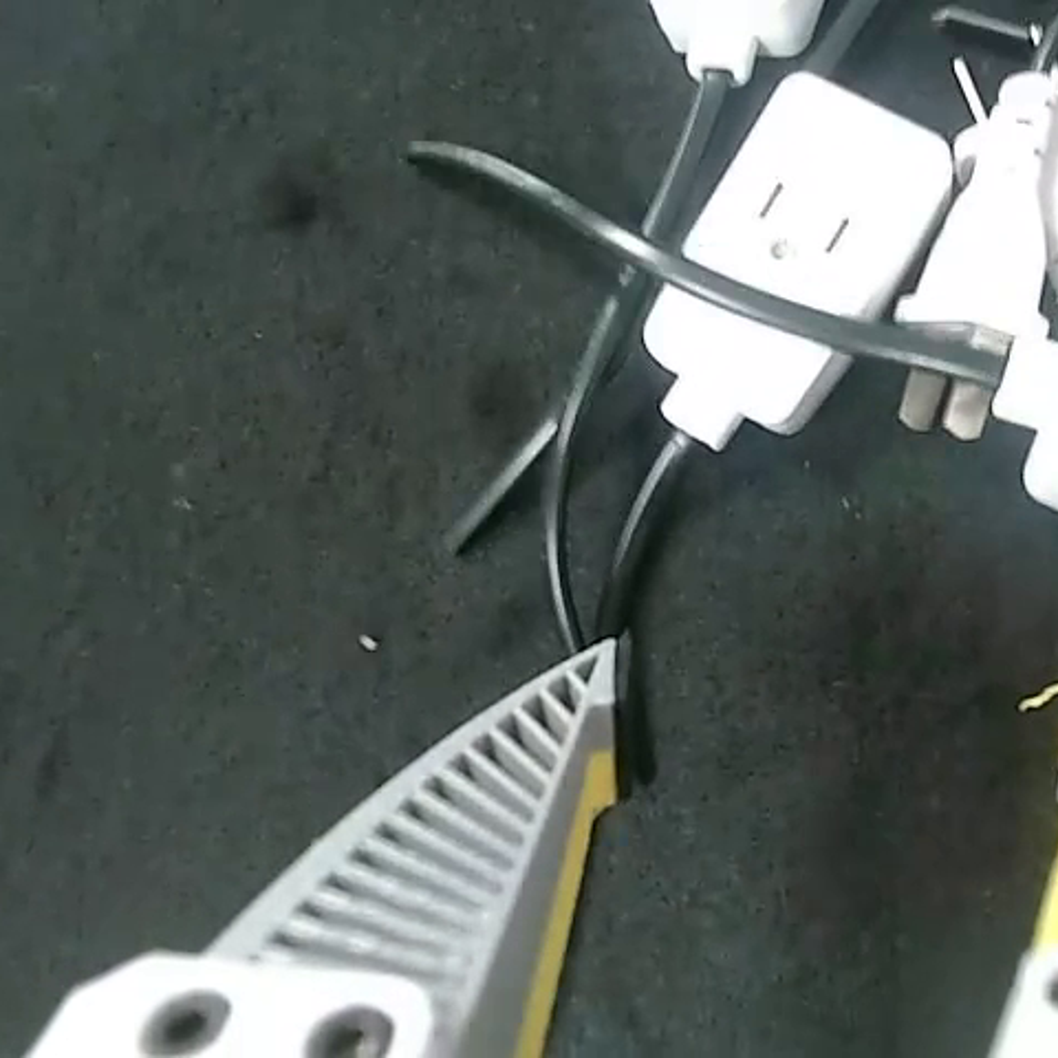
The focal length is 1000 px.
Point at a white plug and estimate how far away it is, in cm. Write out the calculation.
Pixel: (721, 34)
Endpoints: (668, 41), (810, 41)
Apparent span = 810 − 668 = 142 px
True span ≈ 2.6 cm
Distance from the camera = focal length × true span / apparent span = 1000 × 2.6 / 142 = 18.3 cm
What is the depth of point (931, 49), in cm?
17.7
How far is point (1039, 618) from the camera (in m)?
0.154
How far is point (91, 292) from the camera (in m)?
0.224
